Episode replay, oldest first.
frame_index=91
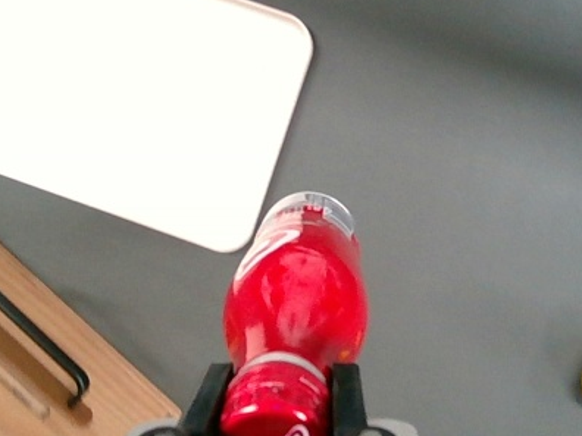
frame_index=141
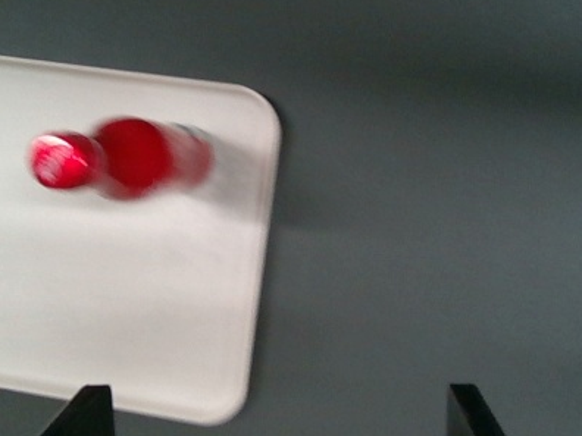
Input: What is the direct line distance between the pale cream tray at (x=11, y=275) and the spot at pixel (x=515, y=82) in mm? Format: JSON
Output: {"estimate_mm": 428}
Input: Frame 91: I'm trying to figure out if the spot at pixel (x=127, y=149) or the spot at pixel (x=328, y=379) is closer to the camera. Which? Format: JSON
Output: {"estimate": "spot at pixel (x=328, y=379)"}
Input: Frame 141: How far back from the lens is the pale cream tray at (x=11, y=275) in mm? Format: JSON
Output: {"estimate_mm": 469}
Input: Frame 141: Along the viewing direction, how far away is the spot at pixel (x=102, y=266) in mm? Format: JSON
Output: {"estimate_mm": 461}
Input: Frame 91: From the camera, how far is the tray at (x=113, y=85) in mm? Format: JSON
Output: {"estimate_mm": 627}
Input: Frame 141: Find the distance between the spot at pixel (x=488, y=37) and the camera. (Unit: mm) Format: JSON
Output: {"estimate_mm": 419}
